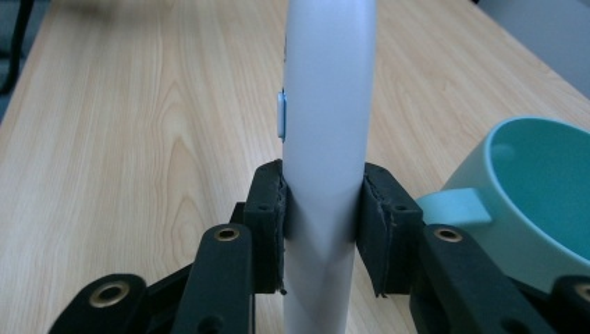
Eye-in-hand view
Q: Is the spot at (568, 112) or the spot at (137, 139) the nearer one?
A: Pretty sure it's the spot at (137, 139).
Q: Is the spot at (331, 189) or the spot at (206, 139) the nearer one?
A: Pretty sure it's the spot at (331, 189).
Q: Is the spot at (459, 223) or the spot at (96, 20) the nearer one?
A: Pretty sure it's the spot at (459, 223).
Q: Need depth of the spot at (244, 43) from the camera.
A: Approximately 340 millimetres.
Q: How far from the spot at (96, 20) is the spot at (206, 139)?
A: It's about 219 millimetres.
